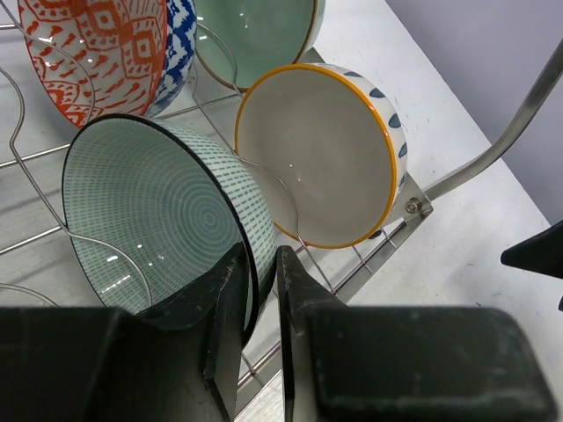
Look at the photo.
Question: Give the depth of the spot at pixel column 267, row 171 relative to the camera. I need it in cm. Reply in plain English.
Answer: Approximately 23.6cm.

Question: How much distance lies between the spot at pixel column 58, row 101 and the spot at pixel column 500, row 254, point to point? I need it in cm. Reply in plain English.
Answer: Approximately 48.6cm.

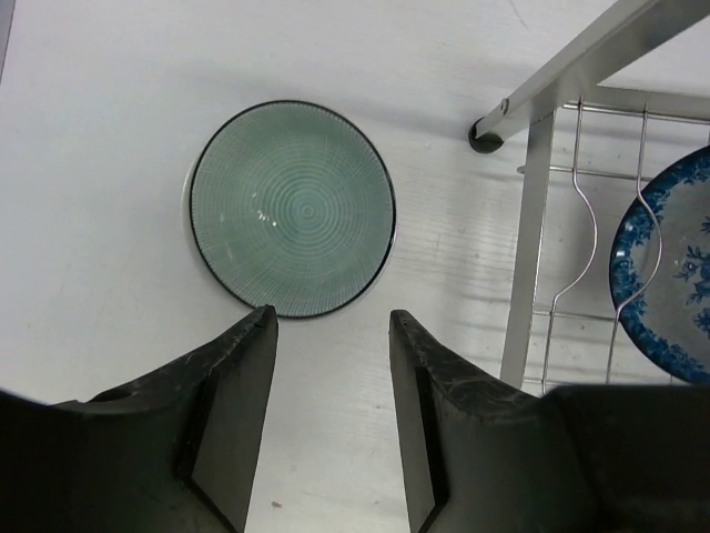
Question: Give the depth of the spot at pixel column 334, row 355 relative to the camera. I need it in cm. Reply in plain English.
Answer: Approximately 30.1cm.

Question: How much distance lies between the spot at pixel column 334, row 355 and the spot at pixel column 436, row 335, point to point? I need it in cm. Reply in plain English.
Answer: Approximately 7.2cm.

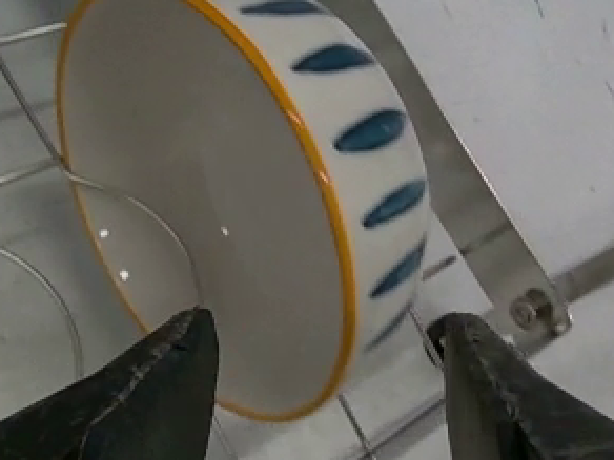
Question: Give the depth of the spot at pixel column 55, row 412 relative to the camera. I need it in cm. Reply in plain English.
Answer: Approximately 9.7cm.

Question: How much distance lies between the spot at pixel column 41, row 158 and the spot at pixel column 59, row 175, point to point? I need it in cm. Reply in plain English.
Answer: Approximately 0.9cm.

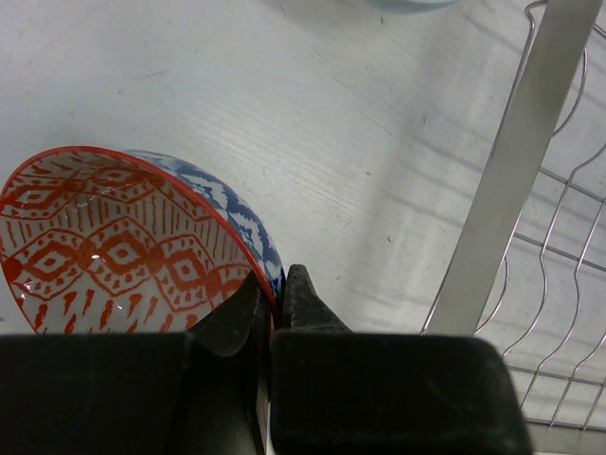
Question: Give the depth of the spot at pixel column 192, row 16 relative to the camera. I need it in cm. Reply in plain English.
Answer: Approximately 18.6cm.

Question: How much distance lies between the spot at pixel column 192, row 16 and the spot at pixel column 540, row 134, point to point? I need it in cm. Reply in plain English.
Answer: Approximately 18.2cm.

